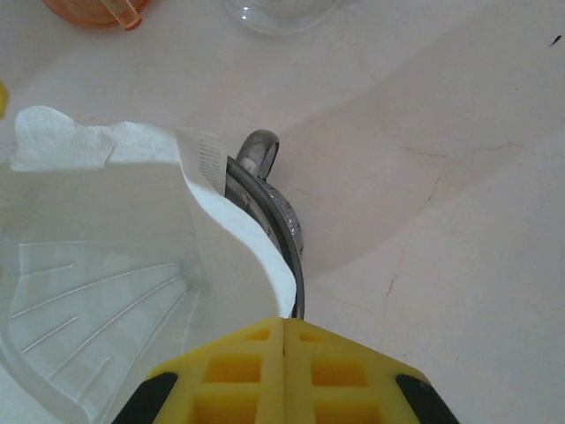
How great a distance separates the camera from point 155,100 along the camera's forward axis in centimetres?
28.2

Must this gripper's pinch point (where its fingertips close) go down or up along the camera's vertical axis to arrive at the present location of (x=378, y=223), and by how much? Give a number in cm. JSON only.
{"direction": "up", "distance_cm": 2.5}

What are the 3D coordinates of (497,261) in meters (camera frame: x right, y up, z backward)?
(0.170, -0.039, -0.270)

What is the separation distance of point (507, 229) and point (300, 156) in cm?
17.2

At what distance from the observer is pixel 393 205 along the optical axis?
0.274 meters

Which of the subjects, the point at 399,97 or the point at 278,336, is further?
the point at 399,97

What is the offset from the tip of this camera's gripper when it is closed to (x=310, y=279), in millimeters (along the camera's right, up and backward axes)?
(22, -20, -182)

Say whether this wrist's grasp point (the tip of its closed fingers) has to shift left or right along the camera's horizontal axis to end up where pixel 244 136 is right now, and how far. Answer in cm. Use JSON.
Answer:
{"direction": "left", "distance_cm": 3.1}

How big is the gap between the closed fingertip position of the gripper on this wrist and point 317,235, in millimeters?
184

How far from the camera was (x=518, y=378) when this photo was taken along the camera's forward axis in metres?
0.268

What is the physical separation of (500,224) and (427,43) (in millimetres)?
154

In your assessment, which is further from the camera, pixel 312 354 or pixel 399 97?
pixel 399 97

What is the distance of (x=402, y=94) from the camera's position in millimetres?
274

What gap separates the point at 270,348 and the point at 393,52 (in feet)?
0.889

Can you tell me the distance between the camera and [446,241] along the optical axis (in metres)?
0.272

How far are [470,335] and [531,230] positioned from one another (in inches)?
3.73

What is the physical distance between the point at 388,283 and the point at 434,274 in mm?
37

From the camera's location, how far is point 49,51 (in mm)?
285

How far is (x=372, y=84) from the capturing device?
0.903 ft

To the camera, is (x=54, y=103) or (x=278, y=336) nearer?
(x=278, y=336)

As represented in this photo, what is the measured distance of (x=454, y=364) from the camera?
0.886 feet

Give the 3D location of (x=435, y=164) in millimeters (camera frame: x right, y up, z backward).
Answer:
(122, 37, -273)

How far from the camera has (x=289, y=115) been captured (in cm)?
27.7

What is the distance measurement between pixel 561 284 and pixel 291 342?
11.45 inches

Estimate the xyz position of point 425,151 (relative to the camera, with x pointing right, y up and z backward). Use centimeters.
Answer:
(11.5, 4.8, -27.3)
